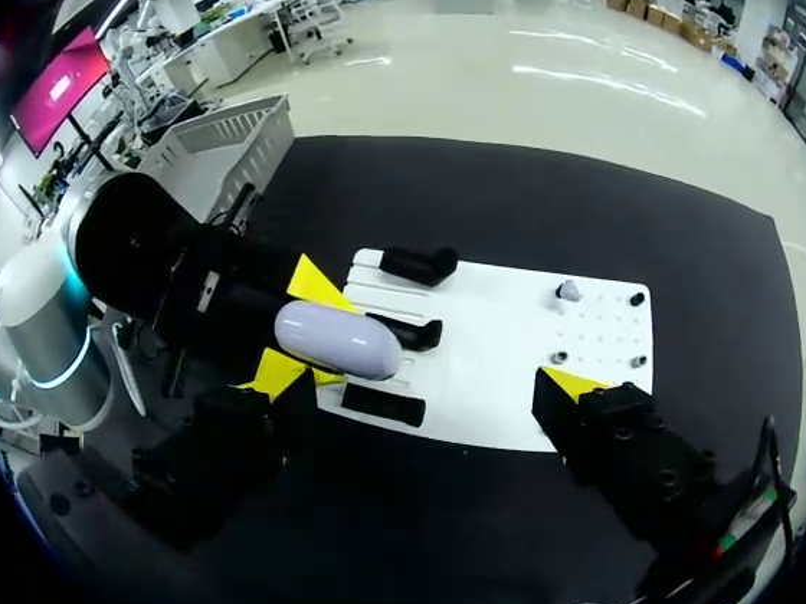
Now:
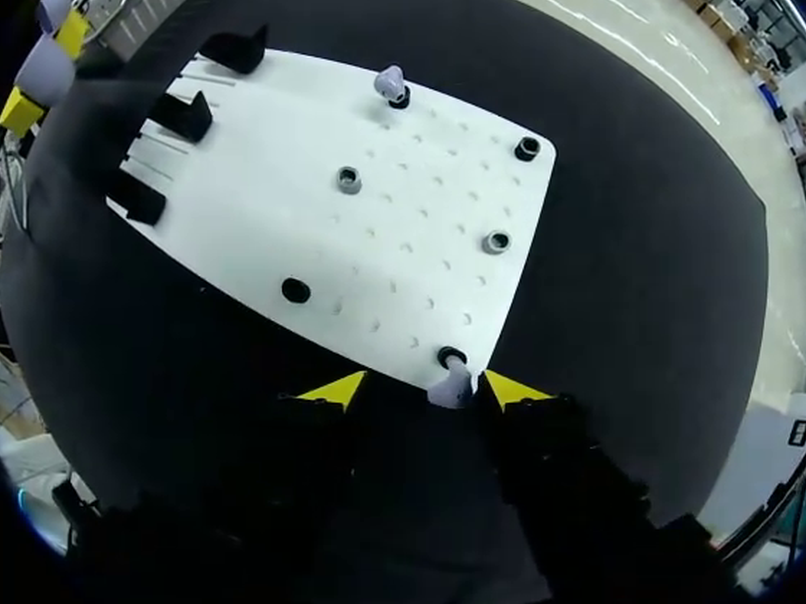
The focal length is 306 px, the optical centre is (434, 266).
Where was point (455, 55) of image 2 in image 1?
[570, 238]
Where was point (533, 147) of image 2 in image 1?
[640, 297]
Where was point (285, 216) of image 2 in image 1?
[524, 389]
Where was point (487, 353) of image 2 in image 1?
hidden
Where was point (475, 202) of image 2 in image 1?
[621, 343]
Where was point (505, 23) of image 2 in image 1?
[582, 190]
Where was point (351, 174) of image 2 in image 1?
[560, 353]
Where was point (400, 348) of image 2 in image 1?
hidden
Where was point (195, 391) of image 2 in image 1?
[476, 519]
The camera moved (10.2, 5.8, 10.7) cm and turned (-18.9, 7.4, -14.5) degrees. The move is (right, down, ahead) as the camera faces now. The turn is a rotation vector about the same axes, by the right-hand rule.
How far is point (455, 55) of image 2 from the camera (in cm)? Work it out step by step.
Match in image 1: (570, 238)
Lens distortion: too large to triangulate
Estimated depth ≈ 17.9 cm
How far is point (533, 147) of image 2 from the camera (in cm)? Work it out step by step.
Match in image 1: (640, 297)
Lens distortion: too large to triangulate
Estimated depth ≈ 16.0 cm
